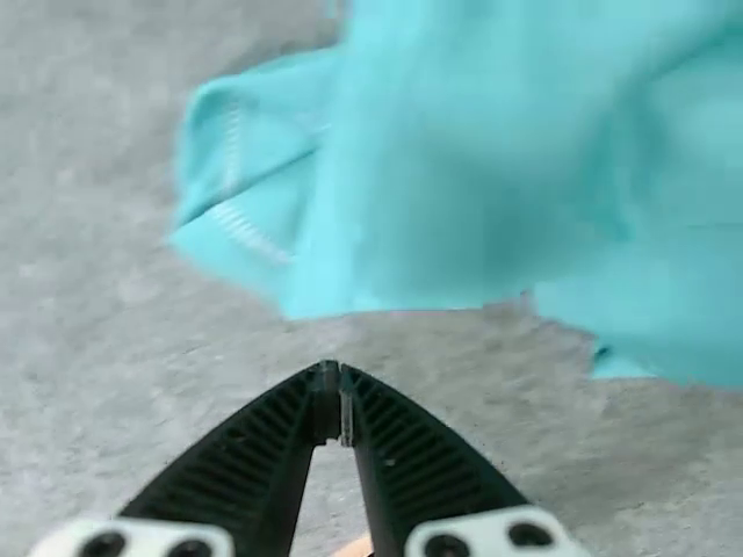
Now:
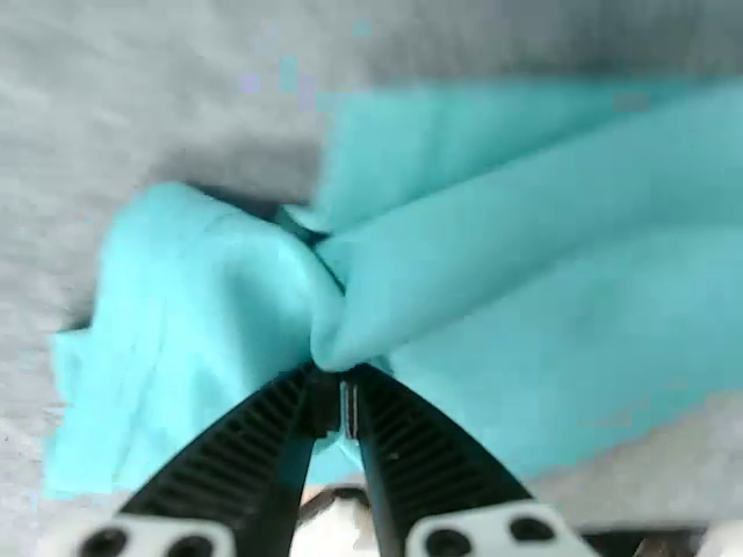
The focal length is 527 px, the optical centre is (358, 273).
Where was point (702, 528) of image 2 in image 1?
out of view
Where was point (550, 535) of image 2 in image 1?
on the gripper
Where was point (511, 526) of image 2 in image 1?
on the gripper
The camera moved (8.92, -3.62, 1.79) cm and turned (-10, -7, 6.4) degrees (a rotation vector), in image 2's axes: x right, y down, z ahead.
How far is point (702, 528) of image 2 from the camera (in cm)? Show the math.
Match in image 1: out of view, so can't triangulate
Depth by eye: about 28.9 cm
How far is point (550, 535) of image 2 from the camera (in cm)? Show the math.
Match in image 1: it moves with the camera, so can't triangulate
Depth by eye: about 7.4 cm
